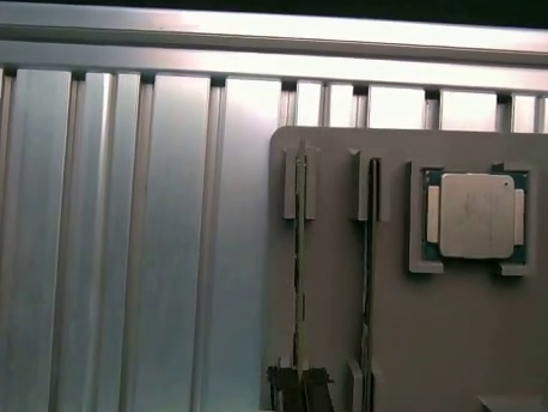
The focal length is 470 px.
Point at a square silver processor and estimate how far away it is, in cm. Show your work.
Pixel: (475, 200)
Edges: (476, 174), (476, 258)
Apparent size = 258 - 174 = 84 px
True size ~ 4.2 cm
Distance from the camera = focal length * true size / apparent size = 470 * 4.2 / 84 = 23.5 cm
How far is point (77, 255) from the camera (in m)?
0.26
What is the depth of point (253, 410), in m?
0.26
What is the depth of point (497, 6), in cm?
111.7
